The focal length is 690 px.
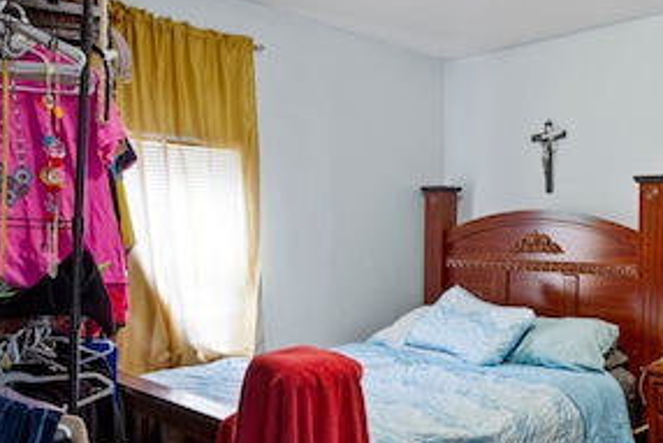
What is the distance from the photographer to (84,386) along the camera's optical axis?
2226 millimetres

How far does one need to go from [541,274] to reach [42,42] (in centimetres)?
271

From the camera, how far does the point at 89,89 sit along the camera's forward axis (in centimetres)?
196

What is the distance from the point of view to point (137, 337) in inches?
128

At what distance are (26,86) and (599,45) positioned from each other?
2.94 m

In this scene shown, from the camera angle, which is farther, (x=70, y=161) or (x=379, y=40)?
(x=379, y=40)

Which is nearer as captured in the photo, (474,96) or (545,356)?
(545,356)

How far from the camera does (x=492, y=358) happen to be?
10.8ft

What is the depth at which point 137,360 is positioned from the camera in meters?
3.25

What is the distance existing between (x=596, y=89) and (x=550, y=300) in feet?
4.04

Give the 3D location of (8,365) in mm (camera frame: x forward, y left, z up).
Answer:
(2166, 889, -413)

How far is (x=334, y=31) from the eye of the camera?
4.08 metres

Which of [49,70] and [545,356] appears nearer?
[49,70]

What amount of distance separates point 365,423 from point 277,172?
210 cm

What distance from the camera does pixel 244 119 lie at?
11.8 ft

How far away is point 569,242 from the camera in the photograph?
12.0 feet

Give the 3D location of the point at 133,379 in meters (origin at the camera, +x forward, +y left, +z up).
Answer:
(2.87, 0.74, -0.62)

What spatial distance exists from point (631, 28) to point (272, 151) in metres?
2.07

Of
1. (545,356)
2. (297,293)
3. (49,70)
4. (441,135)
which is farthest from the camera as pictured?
(441,135)

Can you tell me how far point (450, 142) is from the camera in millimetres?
4633

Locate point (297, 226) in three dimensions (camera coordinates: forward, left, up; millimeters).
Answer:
(3890, 154, -28)

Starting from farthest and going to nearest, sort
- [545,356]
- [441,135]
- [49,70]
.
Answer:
1. [441,135]
2. [545,356]
3. [49,70]

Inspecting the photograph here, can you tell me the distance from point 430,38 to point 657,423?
254 centimetres
